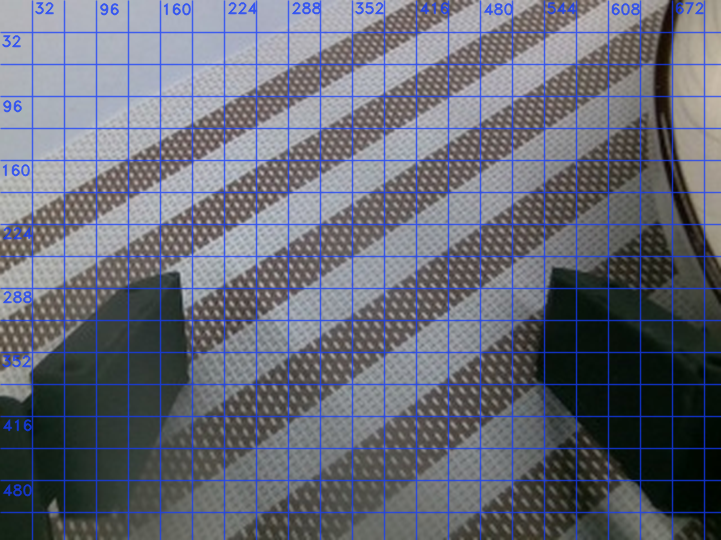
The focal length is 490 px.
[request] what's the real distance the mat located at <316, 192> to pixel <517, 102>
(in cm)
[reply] roughly 5.9 centimeters
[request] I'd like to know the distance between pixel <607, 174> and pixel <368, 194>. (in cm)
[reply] Around 5.9 centimeters.
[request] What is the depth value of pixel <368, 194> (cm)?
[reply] The depth is 12.1 centimeters.
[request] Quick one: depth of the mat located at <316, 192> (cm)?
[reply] I'd say 12.1 centimeters.
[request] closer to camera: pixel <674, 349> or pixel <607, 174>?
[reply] That's pixel <674, 349>.
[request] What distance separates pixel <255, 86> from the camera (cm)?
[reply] Estimated at 13.4 centimeters.
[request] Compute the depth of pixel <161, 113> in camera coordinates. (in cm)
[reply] That's 12.9 centimeters.
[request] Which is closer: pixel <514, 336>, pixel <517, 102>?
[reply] Pixel <514, 336> is closest.
